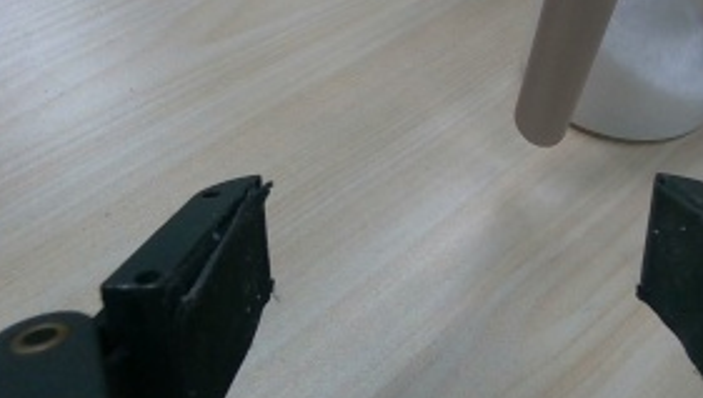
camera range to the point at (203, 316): 7.5 centimeters
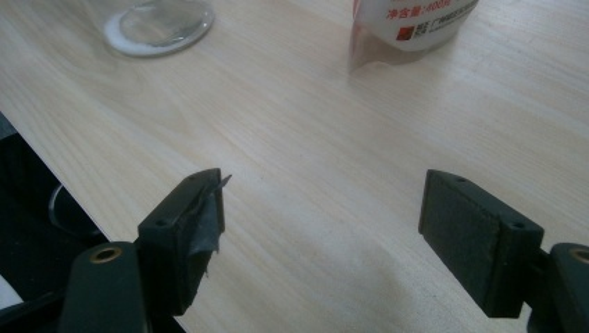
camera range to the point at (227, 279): 12.4 centimeters
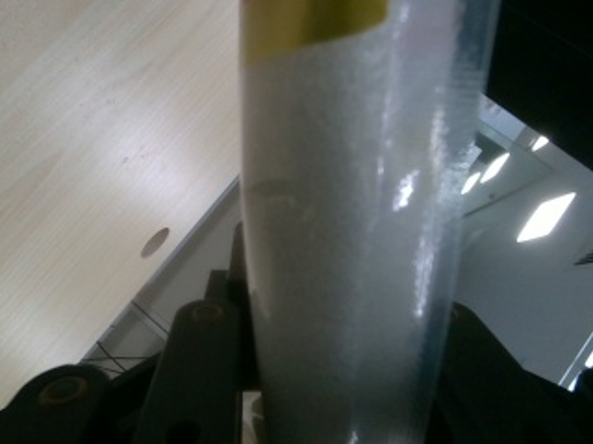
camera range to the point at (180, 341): 6.8 centimeters
